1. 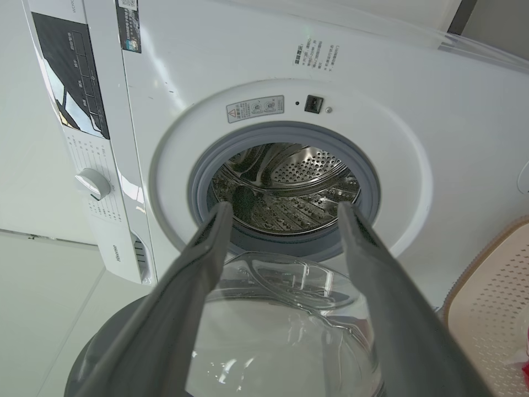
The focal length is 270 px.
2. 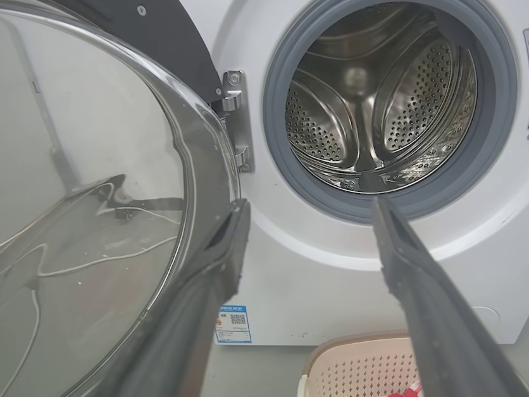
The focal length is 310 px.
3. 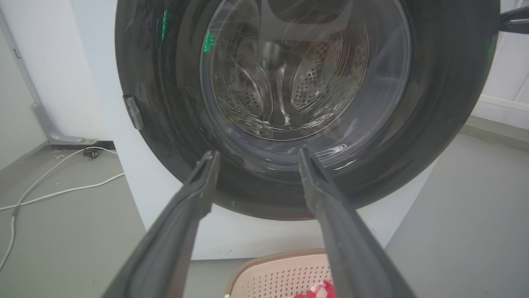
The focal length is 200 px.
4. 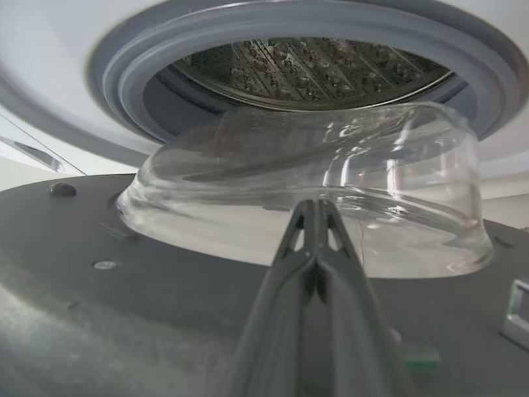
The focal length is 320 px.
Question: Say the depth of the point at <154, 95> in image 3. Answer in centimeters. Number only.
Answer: 27.1

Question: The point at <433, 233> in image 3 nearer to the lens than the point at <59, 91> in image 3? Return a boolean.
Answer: true

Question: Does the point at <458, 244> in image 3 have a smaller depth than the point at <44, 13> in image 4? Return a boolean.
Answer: false

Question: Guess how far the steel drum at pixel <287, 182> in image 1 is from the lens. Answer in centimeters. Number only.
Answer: 93.2

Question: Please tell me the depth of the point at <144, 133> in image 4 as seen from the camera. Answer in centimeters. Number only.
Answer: 31.9

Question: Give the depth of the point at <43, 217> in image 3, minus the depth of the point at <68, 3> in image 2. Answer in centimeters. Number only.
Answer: 42.6

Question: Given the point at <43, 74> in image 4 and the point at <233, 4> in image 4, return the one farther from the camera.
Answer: point at <43, 74> in image 4

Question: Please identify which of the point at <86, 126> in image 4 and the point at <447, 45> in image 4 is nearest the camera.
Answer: point at <447, 45> in image 4

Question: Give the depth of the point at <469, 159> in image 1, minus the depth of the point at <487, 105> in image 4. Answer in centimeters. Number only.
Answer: 16.5

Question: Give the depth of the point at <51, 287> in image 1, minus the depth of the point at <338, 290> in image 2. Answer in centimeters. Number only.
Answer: 77.6

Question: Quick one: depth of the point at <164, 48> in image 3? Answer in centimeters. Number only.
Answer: 24.8

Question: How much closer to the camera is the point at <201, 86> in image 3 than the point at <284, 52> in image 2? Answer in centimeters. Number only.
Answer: 8.8

